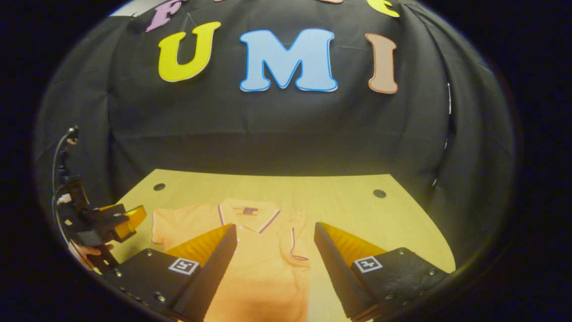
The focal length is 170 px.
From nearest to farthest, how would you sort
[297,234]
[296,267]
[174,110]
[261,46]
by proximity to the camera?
[296,267] < [297,234] < [261,46] < [174,110]

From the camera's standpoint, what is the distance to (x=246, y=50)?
0.447 m

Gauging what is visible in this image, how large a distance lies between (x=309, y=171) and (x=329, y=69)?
1.491 ft

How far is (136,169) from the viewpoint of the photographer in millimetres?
614

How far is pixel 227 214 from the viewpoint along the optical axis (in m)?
0.405

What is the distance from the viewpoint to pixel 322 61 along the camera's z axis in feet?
1.540

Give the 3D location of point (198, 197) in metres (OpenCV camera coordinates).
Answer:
(-0.290, 0.140, 0.474)

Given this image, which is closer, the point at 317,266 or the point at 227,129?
the point at 317,266

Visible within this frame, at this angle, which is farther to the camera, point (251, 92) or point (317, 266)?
point (251, 92)

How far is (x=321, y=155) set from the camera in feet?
2.042

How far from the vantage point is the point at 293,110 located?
554mm

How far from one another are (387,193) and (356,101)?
0.408 m

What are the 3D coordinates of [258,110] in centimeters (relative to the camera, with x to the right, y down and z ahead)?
(-9.8, -20.6, 55.2)

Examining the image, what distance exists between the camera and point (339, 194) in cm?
52.8

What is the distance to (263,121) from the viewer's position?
56.8cm

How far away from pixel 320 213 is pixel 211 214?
1.015 feet

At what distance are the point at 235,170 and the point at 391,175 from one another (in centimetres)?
71.2

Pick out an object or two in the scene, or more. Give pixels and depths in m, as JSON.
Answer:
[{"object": "wooden table", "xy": [355, 209], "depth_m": 0.453}, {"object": "purple-trimmed cuff", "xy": [298, 247], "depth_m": 0.327}, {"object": "orange polo shirt", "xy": [254, 264], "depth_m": 0.275}]
